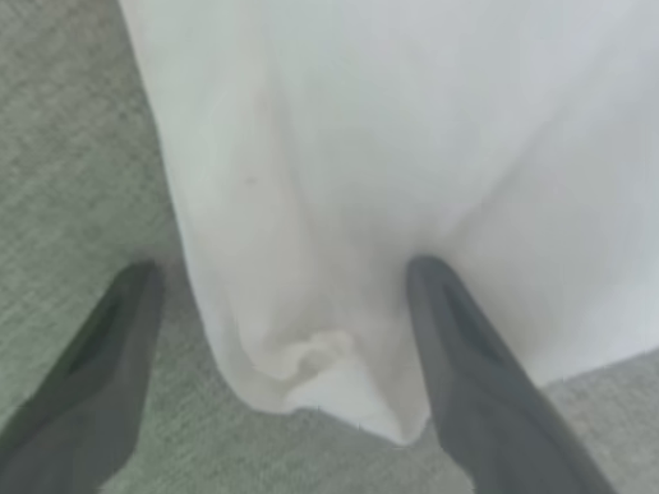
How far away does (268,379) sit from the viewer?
102 millimetres

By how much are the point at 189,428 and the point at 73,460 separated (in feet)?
0.117

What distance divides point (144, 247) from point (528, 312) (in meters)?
0.064

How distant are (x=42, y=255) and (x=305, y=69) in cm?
4.8

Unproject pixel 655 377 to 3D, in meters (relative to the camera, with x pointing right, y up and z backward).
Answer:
(0.059, -0.024, -0.114)

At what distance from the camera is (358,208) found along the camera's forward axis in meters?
0.098

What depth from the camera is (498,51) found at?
0.299 feet

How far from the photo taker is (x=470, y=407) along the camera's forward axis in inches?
3.08

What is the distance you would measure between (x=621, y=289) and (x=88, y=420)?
0.276 ft

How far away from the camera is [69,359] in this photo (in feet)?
0.267

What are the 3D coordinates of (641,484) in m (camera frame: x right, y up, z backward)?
(0.061, -0.047, -0.124)

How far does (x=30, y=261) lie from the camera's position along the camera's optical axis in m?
0.093

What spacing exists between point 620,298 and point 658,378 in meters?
0.021

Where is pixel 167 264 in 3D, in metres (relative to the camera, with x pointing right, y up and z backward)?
(-0.025, -0.003, -0.095)

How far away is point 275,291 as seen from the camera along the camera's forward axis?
0.322 feet

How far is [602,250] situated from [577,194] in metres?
0.011

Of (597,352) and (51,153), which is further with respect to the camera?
(597,352)

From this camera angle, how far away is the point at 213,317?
9.8cm

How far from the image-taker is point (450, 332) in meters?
0.087
